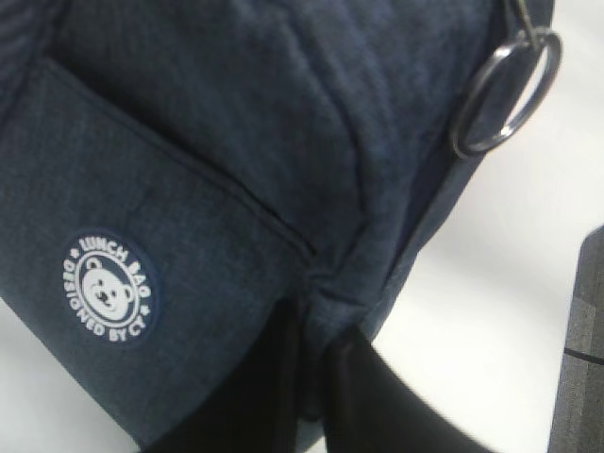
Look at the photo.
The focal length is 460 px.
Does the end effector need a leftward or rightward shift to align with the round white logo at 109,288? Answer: left
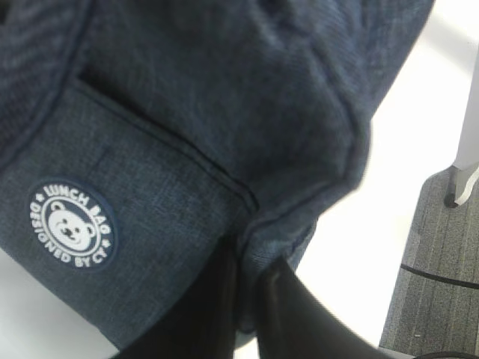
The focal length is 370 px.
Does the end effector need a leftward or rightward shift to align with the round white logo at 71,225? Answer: left
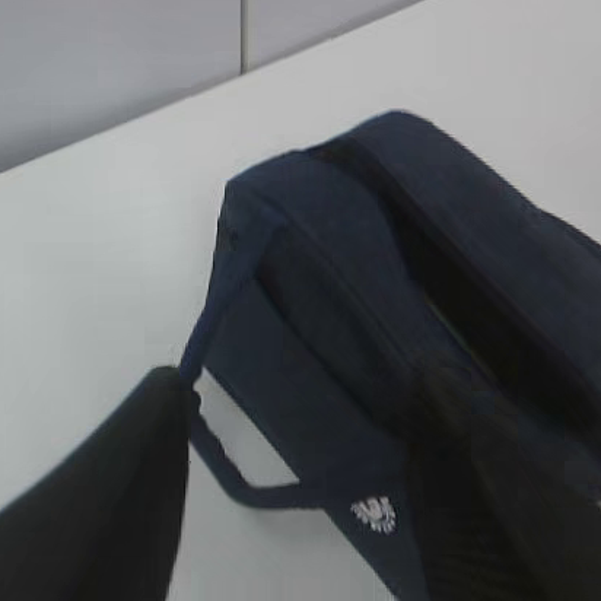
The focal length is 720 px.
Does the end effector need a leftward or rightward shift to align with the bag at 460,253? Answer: right
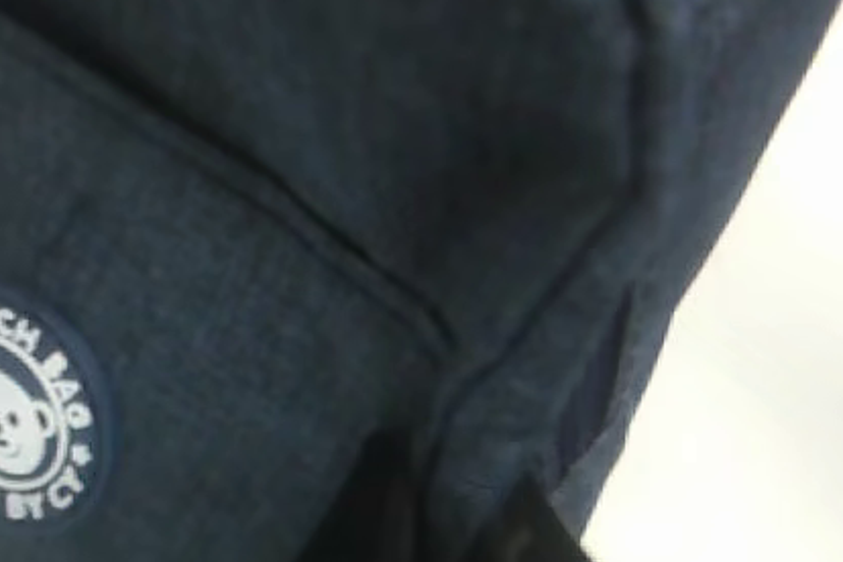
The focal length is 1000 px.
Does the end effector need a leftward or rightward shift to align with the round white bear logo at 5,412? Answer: left
